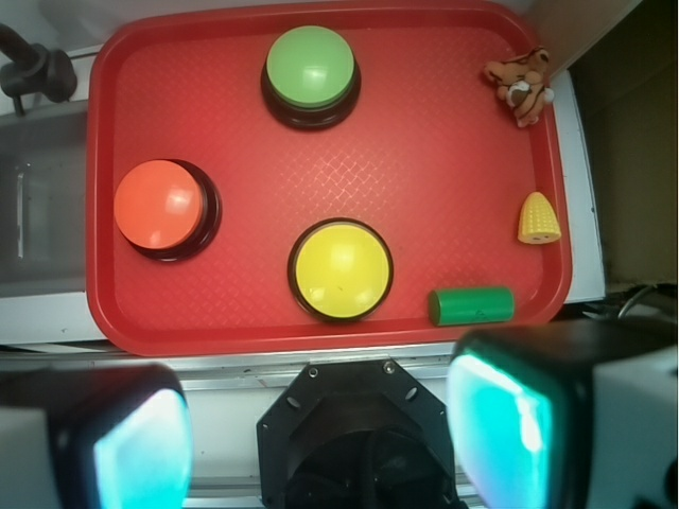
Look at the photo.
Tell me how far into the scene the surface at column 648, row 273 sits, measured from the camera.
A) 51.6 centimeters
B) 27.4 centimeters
B)
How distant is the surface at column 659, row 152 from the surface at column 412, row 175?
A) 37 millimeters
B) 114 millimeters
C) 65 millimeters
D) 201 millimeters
D)
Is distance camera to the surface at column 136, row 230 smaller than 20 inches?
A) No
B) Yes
B)
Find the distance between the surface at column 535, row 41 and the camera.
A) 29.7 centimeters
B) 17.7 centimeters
A)
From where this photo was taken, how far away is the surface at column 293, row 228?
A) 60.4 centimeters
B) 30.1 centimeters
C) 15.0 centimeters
B)
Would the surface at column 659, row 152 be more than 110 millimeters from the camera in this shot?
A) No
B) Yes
B)
